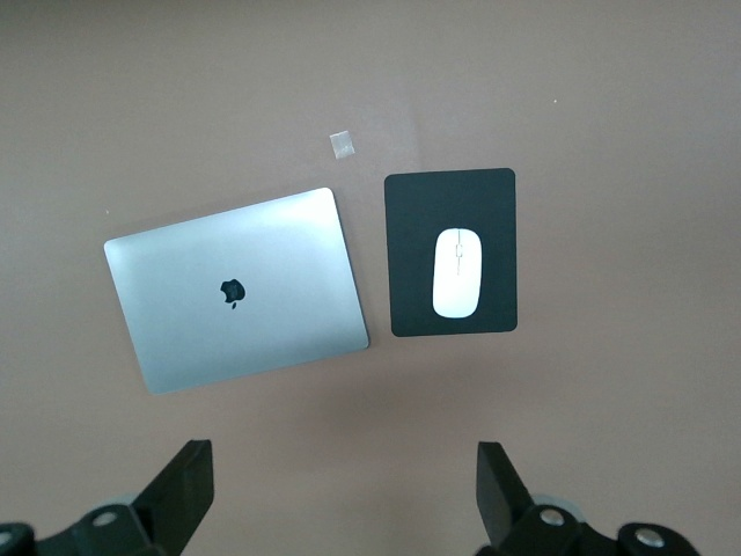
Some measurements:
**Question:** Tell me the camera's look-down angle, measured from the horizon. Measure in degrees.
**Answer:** About 82 deg

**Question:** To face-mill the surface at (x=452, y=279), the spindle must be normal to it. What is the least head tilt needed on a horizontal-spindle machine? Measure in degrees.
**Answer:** About 89 deg

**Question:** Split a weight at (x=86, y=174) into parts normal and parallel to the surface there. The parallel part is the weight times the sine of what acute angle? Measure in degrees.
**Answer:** About 0 deg

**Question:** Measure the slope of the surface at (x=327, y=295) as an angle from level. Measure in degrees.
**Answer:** About 1 deg

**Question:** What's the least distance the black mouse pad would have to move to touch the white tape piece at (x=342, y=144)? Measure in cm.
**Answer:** About 5.0 centimeters

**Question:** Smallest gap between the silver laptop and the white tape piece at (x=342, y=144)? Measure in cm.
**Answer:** About 3.9 centimeters

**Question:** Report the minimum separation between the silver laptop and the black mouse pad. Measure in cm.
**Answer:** About 3.3 centimeters

